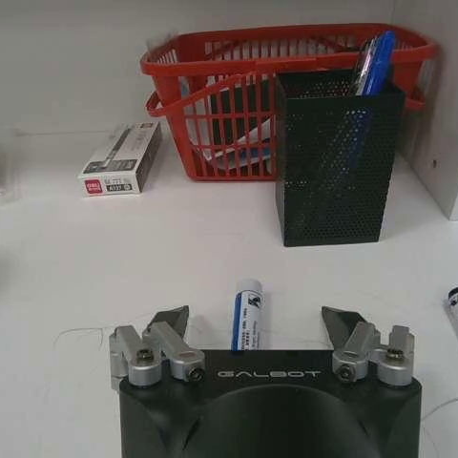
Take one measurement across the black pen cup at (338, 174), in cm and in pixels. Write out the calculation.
Physical span ≈ 12.9 cm
Endpoints: (337, 243), (342, 69)
Span in the image = √((342 − 337)² + (243 − 69)²) = 174 px
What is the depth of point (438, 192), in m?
0.313
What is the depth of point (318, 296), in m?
0.238
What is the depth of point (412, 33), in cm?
34.2
